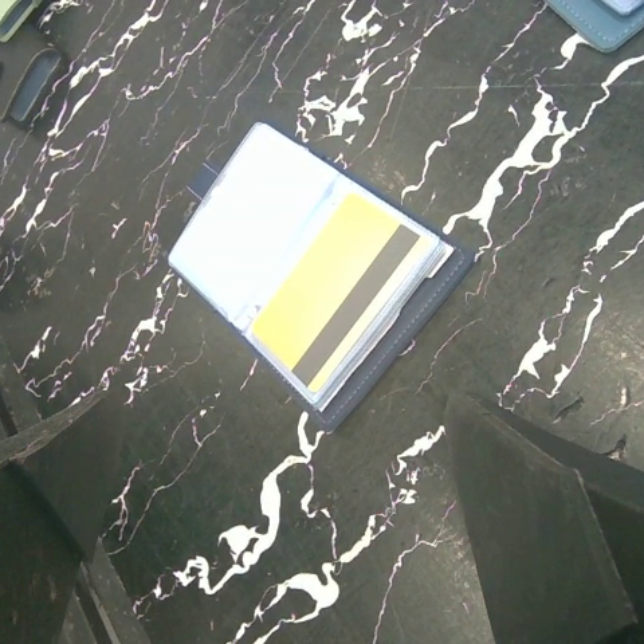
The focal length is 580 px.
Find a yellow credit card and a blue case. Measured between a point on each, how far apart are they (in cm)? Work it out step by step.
Yellow credit card: at (330, 295), depth ≈ 27.6 cm
Blue case: at (608, 27), depth ≈ 24.1 cm
Difference across the image ≈ 15.9 cm
Depth difference = 27.6 − 24.1 = 3.5 cm
Total distance = √(difference across the image² + depth difference²) = √(15.9² + 3.5²) = 16.3 cm
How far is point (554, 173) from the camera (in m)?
0.24
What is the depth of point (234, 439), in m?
0.30
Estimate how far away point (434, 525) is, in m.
0.24
